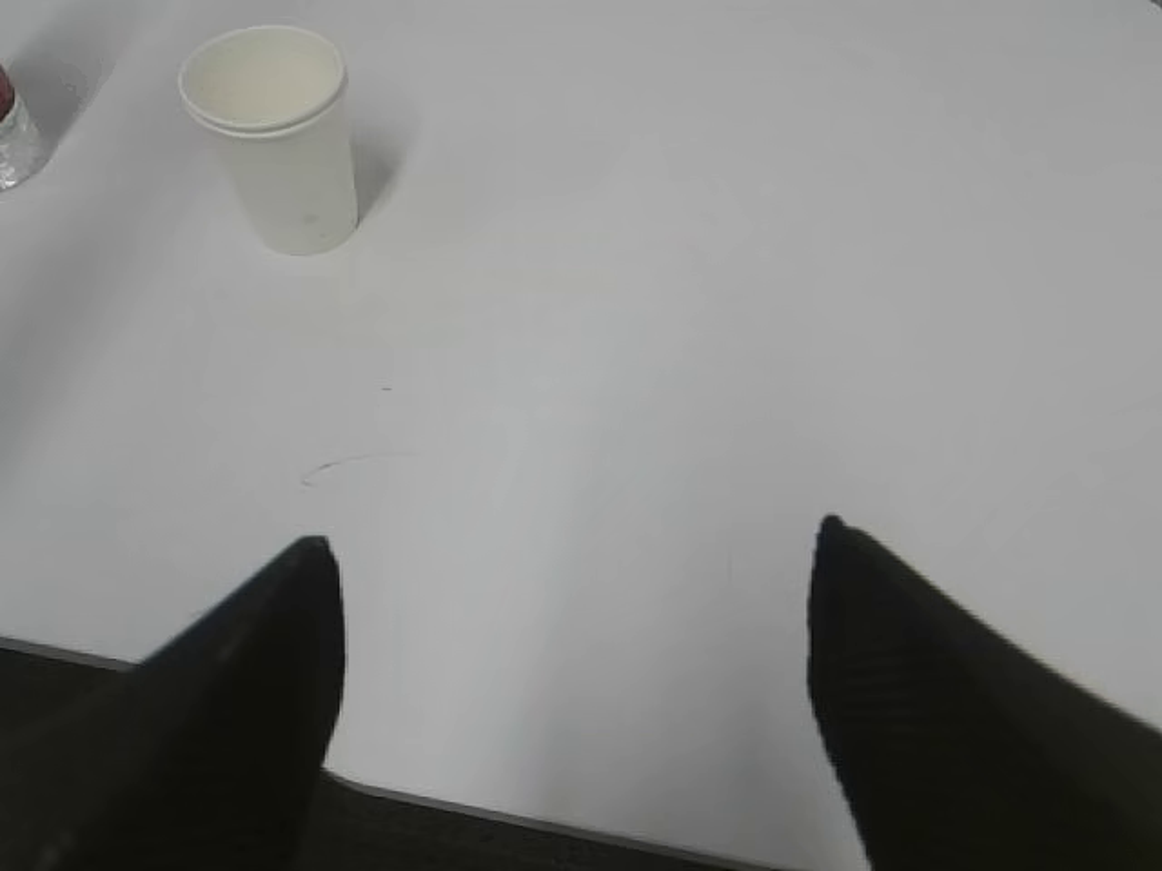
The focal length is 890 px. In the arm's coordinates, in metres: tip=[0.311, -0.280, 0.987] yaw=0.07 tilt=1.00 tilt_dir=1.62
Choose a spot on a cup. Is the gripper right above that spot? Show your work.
Cup: pixel (264, 86)
Spot straight below the gripper: (543, 830)
Error right in the image: about -0.138 m
Error up in the image: about 0.323 m
Image right, in the arm's axes = (cos(yaw), sin(yaw)) = (cos(0.07), sin(0.07)) = (0.998, 0.070)
Image up, in the arm's axes = (-sin(yaw), cos(yaw)) = (-0.070, 0.998)
Move = error right * image right + error up * image up = -0.138 * (0.998, 0.070) + 0.323 * (-0.070, 0.998) = (-0.160, 0.313) m
Target = tip + move = (0.311, -0.280) + (-0.160, 0.313) = (0.151, 0.033) m
Length of the move = sqrt((-0.160)^2 + 0.313^2) = 0.352 m
Lined up (within 0.02 m)? 0.352 >= 0.02, so no
